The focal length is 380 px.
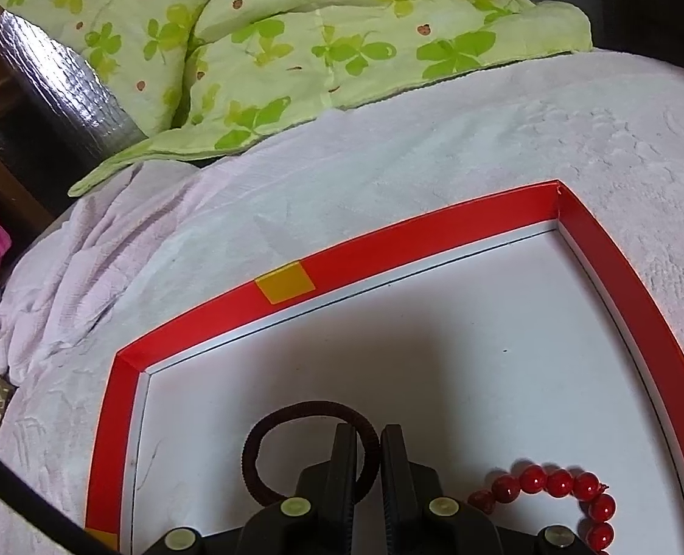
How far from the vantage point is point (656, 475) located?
3.12 inches

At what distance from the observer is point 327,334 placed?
17.4 cm

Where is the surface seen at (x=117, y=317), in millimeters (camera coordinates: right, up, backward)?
(-228, -32, -329)

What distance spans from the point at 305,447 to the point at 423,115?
0.284m

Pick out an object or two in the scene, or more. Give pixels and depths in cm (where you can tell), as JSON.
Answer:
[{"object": "red bead bracelet", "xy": [558, 483]}, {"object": "tray", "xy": [418, 231], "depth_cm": 16.4}]

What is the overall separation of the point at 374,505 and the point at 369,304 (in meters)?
0.090

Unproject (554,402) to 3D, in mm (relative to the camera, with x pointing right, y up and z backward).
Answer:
(76, -43, -113)

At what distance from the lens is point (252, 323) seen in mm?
195

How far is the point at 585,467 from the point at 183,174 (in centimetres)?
49.8

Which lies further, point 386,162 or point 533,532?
point 386,162

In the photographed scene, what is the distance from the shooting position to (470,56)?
34.0 centimetres

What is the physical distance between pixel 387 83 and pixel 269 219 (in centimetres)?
22.0

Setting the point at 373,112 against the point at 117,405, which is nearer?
the point at 117,405

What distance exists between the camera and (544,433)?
0.108 meters

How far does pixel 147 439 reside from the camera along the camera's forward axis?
0.604ft

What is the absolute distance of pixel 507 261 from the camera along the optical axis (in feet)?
0.520

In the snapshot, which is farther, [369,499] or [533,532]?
[369,499]

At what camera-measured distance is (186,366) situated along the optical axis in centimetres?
20.5
